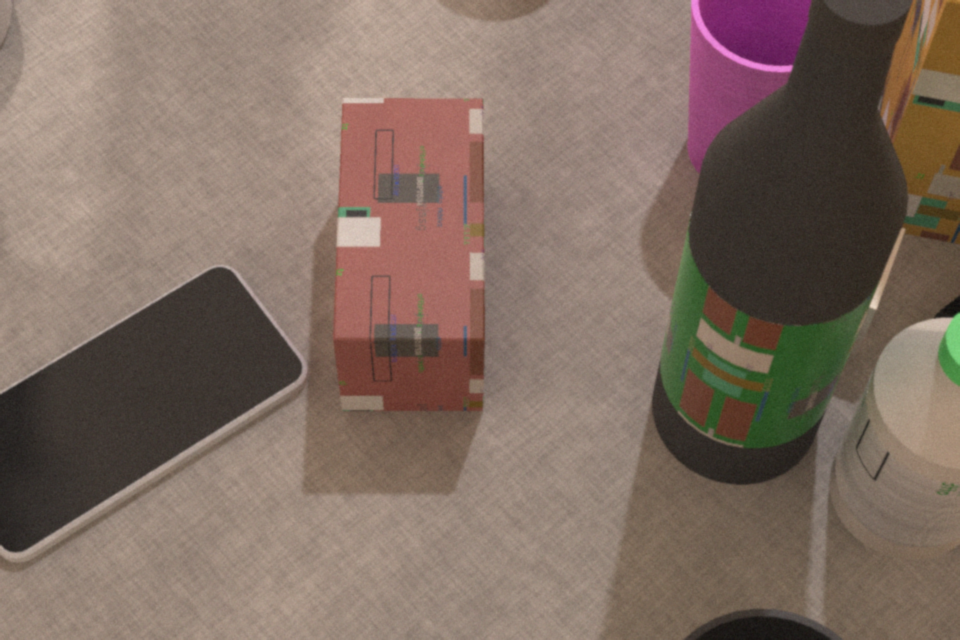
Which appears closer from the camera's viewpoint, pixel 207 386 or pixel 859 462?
pixel 859 462

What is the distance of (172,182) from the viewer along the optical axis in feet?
2.875

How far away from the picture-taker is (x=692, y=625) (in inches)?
30.41

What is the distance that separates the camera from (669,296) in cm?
84.9

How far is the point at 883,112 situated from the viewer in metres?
0.879

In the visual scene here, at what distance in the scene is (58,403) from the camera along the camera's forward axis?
810 millimetres

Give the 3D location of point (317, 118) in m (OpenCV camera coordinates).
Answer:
(-0.081, -0.100, 0.895)

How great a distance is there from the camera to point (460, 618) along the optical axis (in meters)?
0.773

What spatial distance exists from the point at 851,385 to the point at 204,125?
1.108ft

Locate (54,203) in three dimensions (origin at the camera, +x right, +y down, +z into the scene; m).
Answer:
(-0.205, -0.056, 0.870)

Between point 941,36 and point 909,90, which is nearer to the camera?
point 941,36

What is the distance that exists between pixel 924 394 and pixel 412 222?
0.230 m

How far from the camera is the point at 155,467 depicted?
31.34 inches

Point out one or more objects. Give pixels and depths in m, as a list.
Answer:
- box (410, 255): 0.776 m
- bottle (784, 254): 0.636 m

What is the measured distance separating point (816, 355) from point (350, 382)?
8.27 inches

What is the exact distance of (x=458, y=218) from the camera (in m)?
0.786

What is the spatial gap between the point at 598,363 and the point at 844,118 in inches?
10.33
